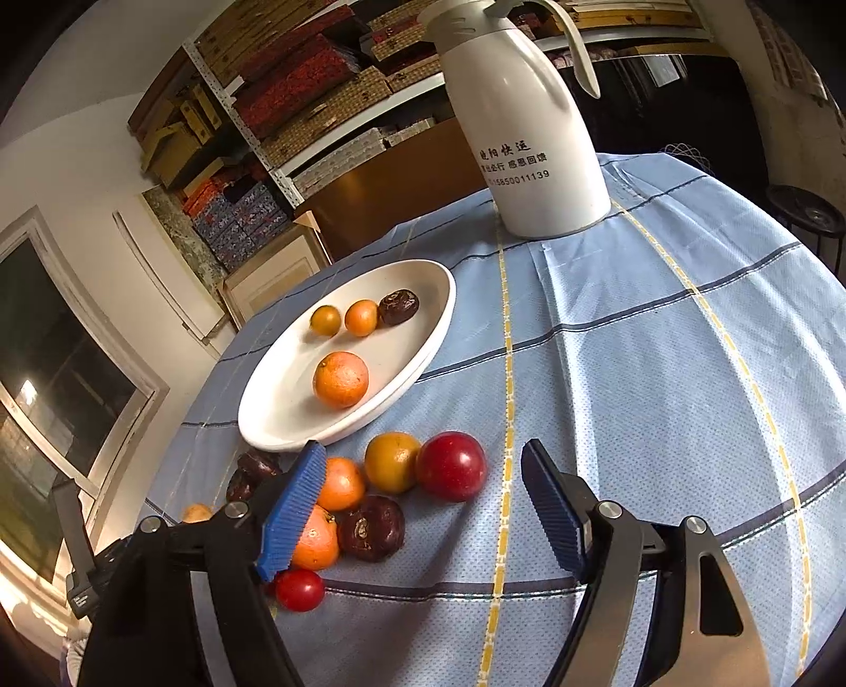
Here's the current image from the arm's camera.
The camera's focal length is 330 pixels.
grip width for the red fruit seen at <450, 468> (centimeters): 3.7
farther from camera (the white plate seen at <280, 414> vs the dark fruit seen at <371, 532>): white plate
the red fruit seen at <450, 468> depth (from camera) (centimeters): 15.4
